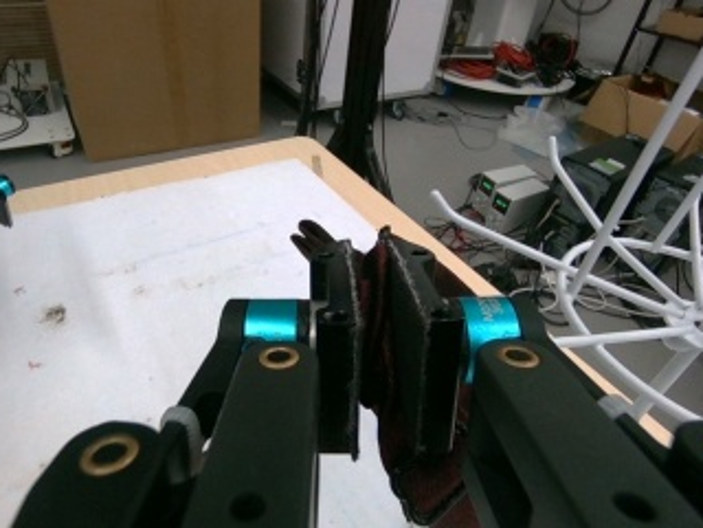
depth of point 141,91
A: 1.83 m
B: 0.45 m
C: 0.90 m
A
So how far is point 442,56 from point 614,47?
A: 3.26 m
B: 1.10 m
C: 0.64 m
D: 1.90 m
B
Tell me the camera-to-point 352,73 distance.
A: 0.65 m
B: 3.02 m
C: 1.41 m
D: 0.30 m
C
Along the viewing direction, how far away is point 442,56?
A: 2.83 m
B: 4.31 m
A
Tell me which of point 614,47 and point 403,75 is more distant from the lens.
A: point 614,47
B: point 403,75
A
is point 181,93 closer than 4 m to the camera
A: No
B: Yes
B
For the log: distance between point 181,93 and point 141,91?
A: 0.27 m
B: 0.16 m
B
